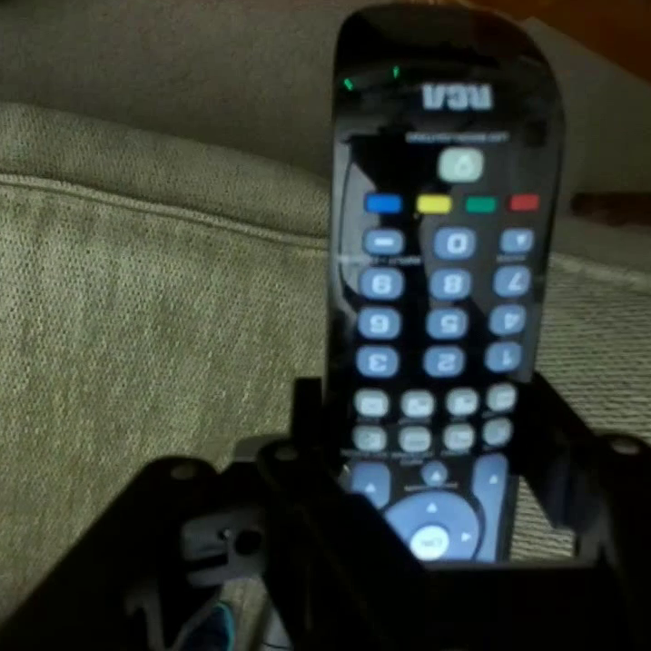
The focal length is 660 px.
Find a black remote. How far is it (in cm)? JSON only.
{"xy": [449, 116], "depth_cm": 13.1}
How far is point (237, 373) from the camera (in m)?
0.406
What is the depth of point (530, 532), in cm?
27.8
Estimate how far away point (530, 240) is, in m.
0.140
